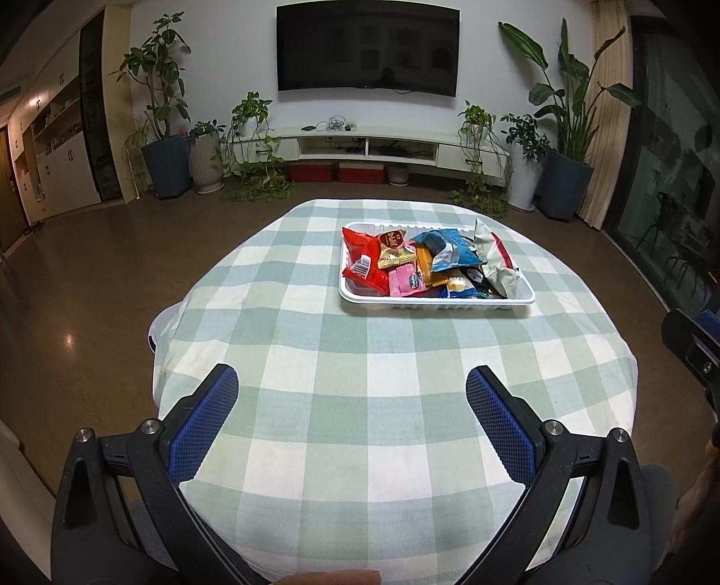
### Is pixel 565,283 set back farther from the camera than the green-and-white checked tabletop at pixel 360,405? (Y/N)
Y.

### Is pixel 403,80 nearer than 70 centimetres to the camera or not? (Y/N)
N.

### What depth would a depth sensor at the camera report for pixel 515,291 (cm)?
39.2 centimetres.

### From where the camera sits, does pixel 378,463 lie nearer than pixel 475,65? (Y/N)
Y.

